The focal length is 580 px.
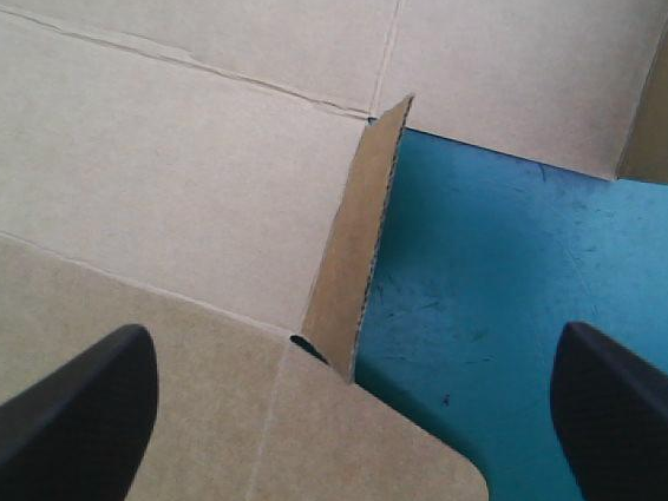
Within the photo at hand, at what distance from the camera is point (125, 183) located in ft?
0.901

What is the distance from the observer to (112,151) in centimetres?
27.5

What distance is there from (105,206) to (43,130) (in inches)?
1.93

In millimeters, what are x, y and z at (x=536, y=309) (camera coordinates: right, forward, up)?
(83, 240, -24)

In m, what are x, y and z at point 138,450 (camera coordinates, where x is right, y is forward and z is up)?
(-0.038, 0.117, -0.039)

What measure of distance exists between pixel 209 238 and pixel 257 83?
2.90 inches

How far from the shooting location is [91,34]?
27.2cm

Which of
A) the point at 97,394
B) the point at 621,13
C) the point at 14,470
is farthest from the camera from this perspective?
the point at 621,13

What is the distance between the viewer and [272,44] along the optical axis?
0.253m

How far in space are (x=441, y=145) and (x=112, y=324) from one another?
0.174 m

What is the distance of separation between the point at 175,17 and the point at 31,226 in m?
0.123

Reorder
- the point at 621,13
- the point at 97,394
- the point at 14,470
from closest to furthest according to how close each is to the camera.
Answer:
1. the point at 14,470
2. the point at 97,394
3. the point at 621,13

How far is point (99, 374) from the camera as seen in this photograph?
10.0 centimetres

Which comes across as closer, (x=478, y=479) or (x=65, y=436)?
(x=65, y=436)

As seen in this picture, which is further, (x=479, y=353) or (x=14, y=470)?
(x=479, y=353)

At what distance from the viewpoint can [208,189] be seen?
0.872 ft

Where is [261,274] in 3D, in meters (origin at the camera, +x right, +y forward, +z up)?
(-0.033, 0.263, -0.010)

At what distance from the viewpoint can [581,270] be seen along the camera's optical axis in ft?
0.769

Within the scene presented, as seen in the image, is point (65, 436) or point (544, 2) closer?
point (65, 436)

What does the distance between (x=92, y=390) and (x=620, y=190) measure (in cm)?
20.5

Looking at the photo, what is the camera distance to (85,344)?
286 mm

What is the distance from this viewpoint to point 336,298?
0.655ft

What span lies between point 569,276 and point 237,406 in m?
0.155
